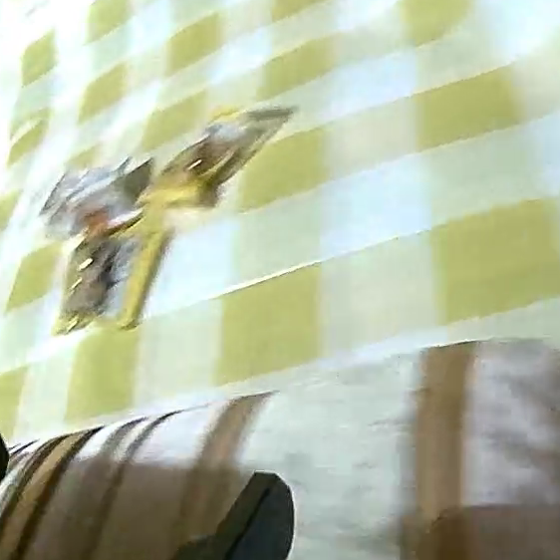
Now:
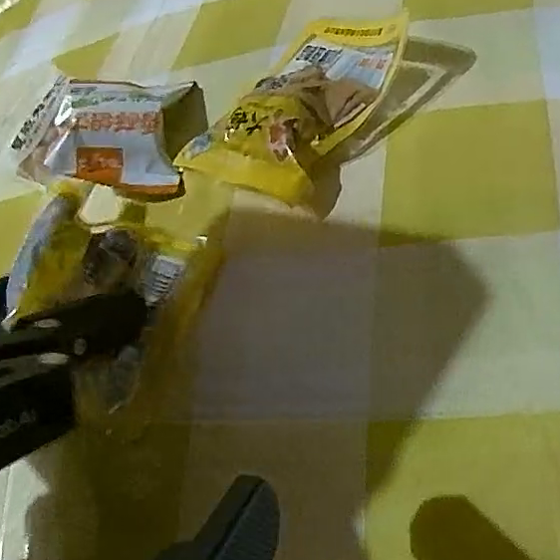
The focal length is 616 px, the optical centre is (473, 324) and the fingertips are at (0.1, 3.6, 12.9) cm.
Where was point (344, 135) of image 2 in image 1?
[220, 165]
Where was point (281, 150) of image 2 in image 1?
[187, 179]
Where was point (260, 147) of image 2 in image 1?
[177, 181]
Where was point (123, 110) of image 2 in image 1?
[105, 179]
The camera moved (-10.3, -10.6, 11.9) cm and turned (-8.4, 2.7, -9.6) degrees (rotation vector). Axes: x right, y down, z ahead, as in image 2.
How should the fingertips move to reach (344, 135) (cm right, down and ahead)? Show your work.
In image 1: (220, 165)
Lens distortion: too large to triangulate
Depth ≈ 19.7 cm
Right of the camera ≈ -4.3 cm
Down from the camera ≈ -6.4 cm
Offset = (right, down, depth) - fingertips = (-4.3, -6.4, 19.7) - (0.1, 3.6, 12.9) = (-4.4, -10.0, 6.8) cm
If I closed now, would that point be between the fingertips? no
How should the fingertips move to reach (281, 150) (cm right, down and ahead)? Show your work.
In image 1: (187, 179)
Lens distortion: too large to triangulate
Depth ≈ 18.9 cm
Right of the camera ≈ -6.3 cm
Down from the camera ≈ -5.7 cm
Offset = (right, down, depth) - fingertips = (-6.3, -5.7, 18.9) - (0.1, 3.6, 12.9) = (-6.4, -9.3, 6.0) cm
If I closed now, would that point be between the fingertips? no
